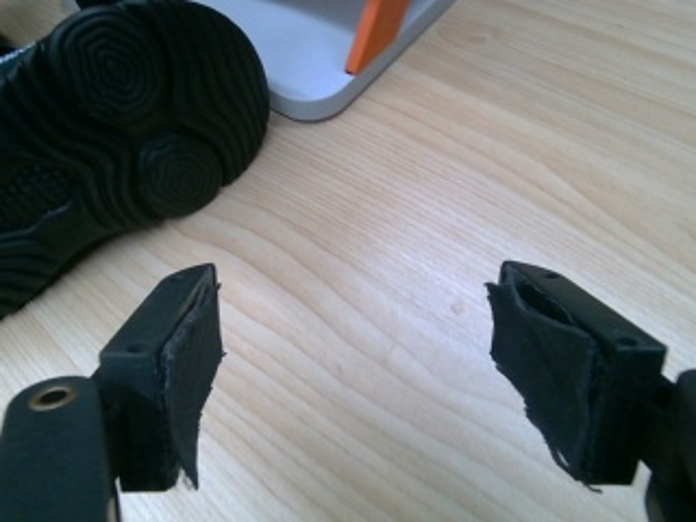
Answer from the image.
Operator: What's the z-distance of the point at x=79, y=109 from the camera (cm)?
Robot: Roughly 16.1 centimeters from the viewpoint.
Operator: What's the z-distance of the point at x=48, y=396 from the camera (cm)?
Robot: 6.3 centimeters from the camera.
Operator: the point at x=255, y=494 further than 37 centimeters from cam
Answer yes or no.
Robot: no
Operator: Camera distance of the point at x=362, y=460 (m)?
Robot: About 0.163 meters.
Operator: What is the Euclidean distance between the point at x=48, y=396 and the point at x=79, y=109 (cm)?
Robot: approx 13.3 centimeters
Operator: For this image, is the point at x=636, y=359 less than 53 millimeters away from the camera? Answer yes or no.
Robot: no
